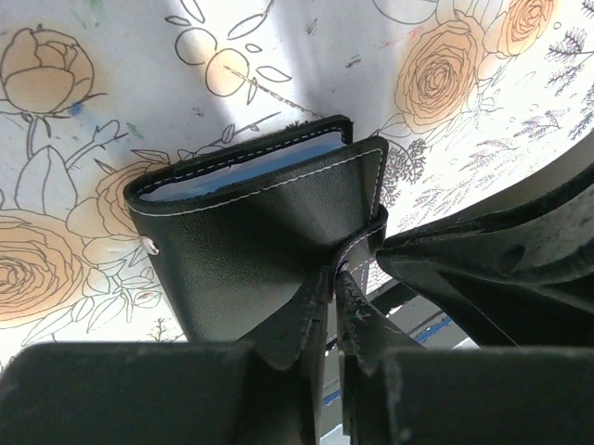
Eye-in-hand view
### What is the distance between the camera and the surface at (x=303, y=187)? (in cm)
About 12.1 cm

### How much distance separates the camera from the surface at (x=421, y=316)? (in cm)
About 26.5 cm

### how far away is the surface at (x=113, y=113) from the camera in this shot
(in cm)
About 10.1 cm

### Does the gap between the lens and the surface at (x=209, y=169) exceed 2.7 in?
Yes

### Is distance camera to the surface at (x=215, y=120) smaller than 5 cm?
No

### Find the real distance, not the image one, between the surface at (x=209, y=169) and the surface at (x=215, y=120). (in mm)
About 14 mm

